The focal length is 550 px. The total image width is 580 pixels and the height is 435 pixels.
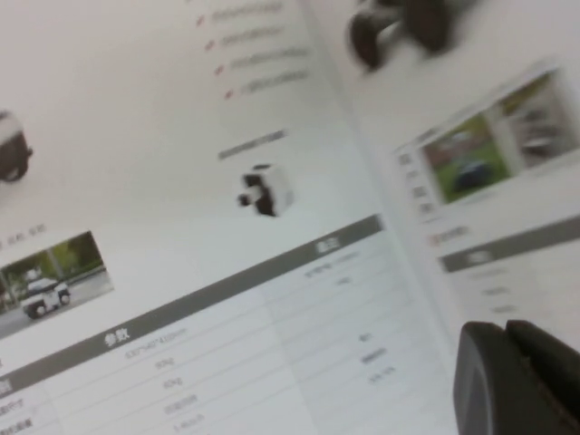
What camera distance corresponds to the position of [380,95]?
24.9 centimetres

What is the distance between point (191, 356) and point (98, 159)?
0.269 ft

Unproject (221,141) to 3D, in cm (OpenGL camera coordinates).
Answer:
(-2.6, 3.3, -21.6)

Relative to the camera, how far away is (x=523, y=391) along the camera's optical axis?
0.08 metres

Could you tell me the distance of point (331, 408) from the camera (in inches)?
8.34

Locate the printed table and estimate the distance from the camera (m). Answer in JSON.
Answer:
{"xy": [227, 299], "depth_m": 0.209}

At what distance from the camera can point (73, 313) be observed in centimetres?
20.2

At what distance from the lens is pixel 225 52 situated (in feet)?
0.73

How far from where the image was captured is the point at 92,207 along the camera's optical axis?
20.6 cm

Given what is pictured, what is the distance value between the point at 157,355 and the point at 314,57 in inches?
5.45

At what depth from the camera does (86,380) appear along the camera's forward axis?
200mm

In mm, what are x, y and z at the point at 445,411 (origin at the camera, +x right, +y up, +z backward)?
(65, -77, -227)

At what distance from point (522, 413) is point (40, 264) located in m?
0.18

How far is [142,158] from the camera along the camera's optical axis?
0.21 m

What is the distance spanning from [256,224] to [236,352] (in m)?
0.05
